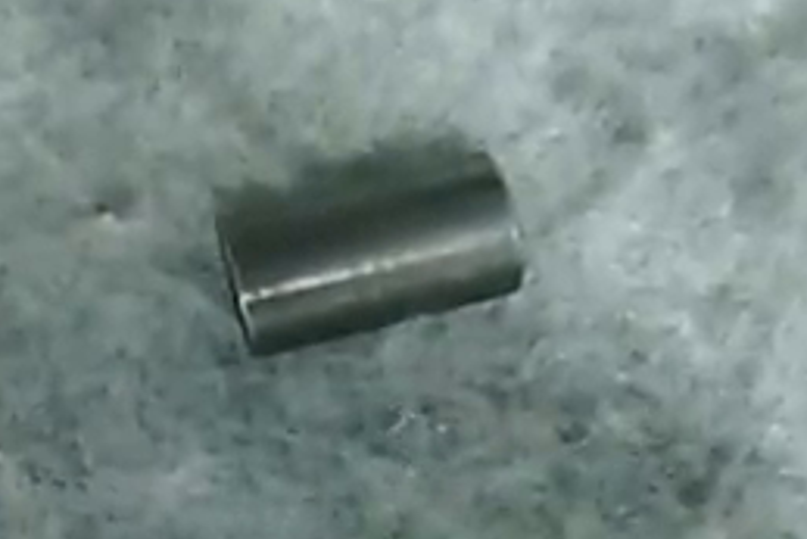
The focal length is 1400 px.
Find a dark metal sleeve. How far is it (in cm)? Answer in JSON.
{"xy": [366, 244], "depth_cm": 16.2}
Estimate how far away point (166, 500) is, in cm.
16.7
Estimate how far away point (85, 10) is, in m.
0.180
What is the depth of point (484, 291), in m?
0.164
